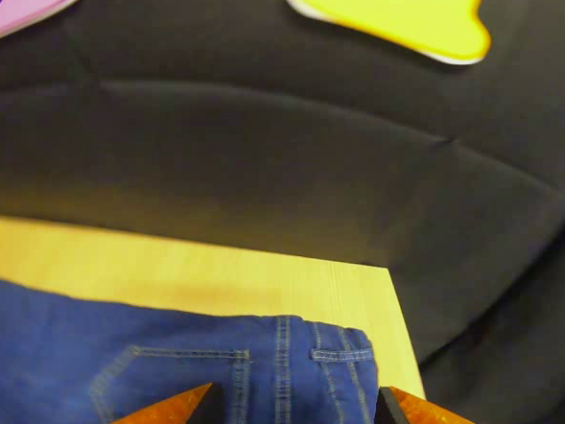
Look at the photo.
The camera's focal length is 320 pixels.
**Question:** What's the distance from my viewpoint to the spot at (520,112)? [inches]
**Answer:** 8.5 in.

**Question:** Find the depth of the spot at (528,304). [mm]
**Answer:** 333 mm.

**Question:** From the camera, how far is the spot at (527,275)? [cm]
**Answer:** 34.9 cm.

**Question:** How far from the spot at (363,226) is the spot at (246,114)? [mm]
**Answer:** 185 mm.

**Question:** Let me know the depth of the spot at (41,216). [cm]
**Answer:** 32.8 cm.

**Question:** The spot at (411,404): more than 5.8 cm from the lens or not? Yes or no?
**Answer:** Yes.

